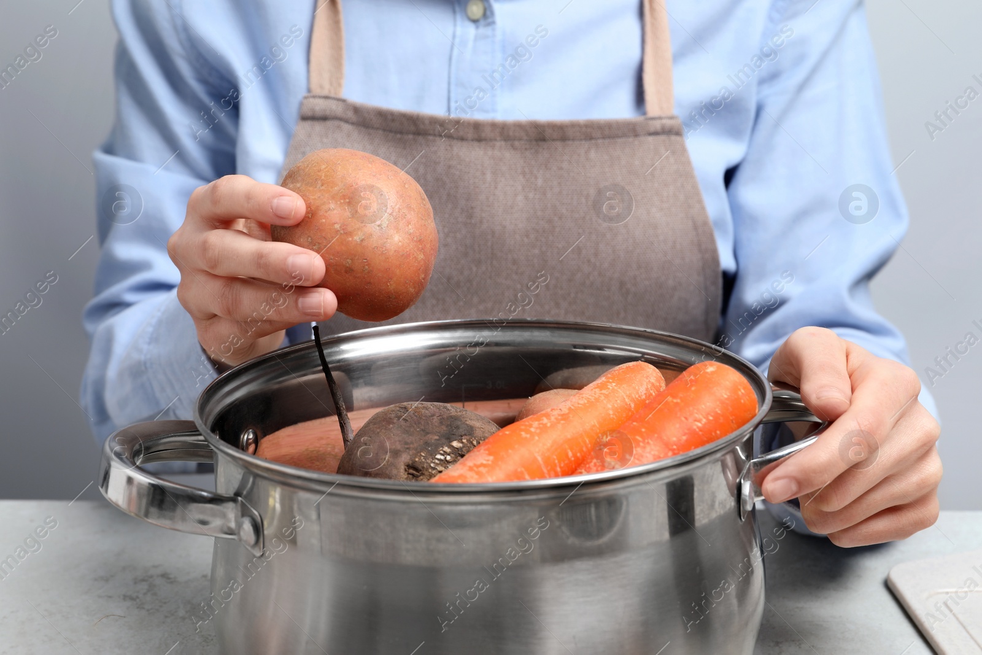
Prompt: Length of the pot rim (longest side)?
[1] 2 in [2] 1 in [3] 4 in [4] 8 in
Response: 4

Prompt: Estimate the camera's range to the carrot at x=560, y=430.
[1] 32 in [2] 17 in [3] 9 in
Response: 2

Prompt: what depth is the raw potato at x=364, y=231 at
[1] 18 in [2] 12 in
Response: 1

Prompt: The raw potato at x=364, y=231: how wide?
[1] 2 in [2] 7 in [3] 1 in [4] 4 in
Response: 1

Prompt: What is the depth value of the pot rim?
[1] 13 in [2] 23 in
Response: 1

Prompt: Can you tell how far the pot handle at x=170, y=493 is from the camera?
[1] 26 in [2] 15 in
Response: 2

